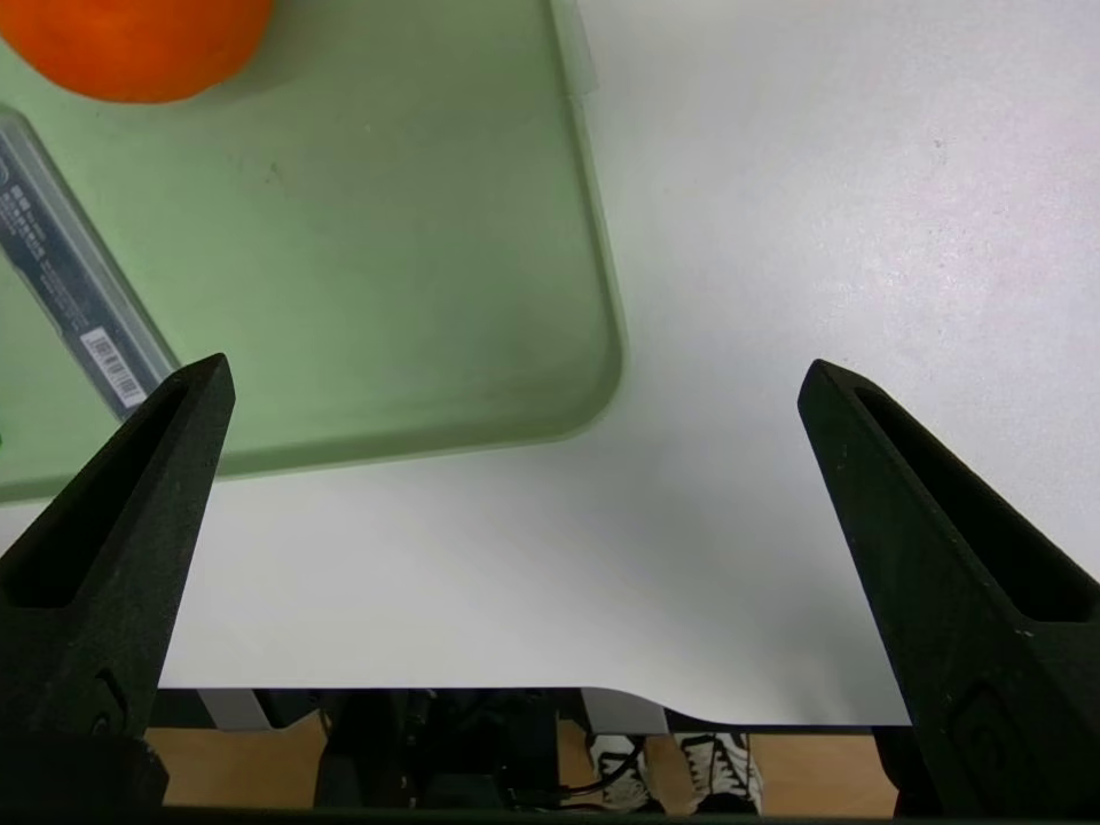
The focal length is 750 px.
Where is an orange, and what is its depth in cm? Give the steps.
Location: (130, 41)
Opposite edges: (15, 52), (254, 52)
Span in pixels = 254 − 15 = 239 px
Real span ≈ 6.1 cm
Distance = focal length × real span ÷ span in pixels = 750 × 6.1 ÷ 239 = 19.1 cm
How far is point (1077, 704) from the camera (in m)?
0.062
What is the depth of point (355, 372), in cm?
29.2
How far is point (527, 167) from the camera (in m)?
0.239
